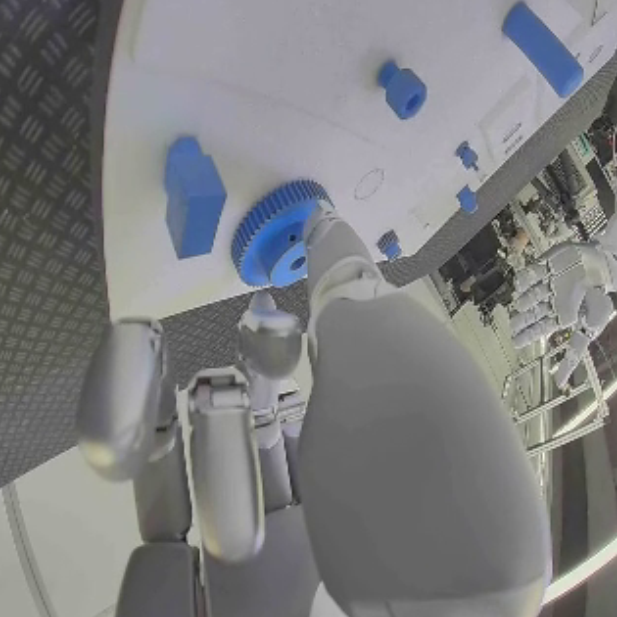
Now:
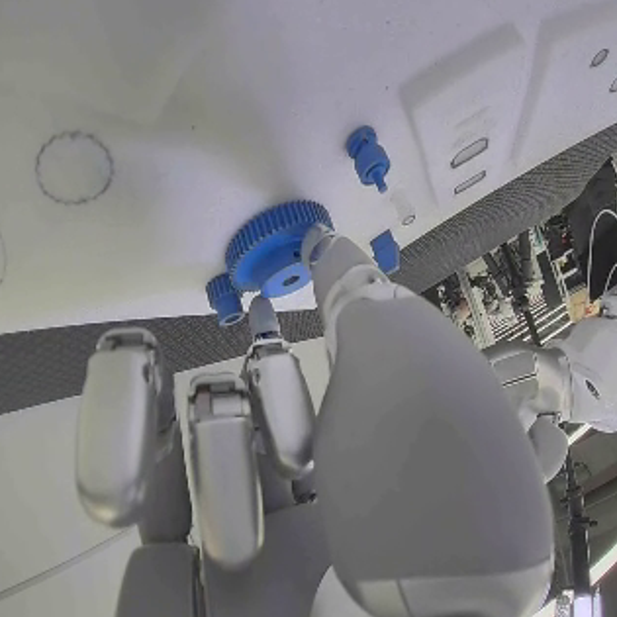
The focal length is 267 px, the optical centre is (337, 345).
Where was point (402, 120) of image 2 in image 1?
[477, 134]
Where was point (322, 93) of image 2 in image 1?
[449, 138]
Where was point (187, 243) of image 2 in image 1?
[380, 218]
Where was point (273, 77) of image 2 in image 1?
[436, 139]
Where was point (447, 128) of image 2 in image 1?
[497, 129]
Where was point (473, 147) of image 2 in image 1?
[511, 130]
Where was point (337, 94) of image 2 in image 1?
[454, 137]
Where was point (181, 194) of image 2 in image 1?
[390, 192]
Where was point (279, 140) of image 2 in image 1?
[430, 160]
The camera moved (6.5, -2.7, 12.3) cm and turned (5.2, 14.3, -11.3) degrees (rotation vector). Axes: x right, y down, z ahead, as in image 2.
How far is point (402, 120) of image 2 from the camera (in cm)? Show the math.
Match in image 1: (477, 134)
Lens distortion: too large to triangulate
Depth by eye ≈ 9.7 cm
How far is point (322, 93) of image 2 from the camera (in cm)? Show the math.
Match in image 1: (449, 138)
Lens distortion: too large to triangulate
Depth by eye ≈ 7.2 cm
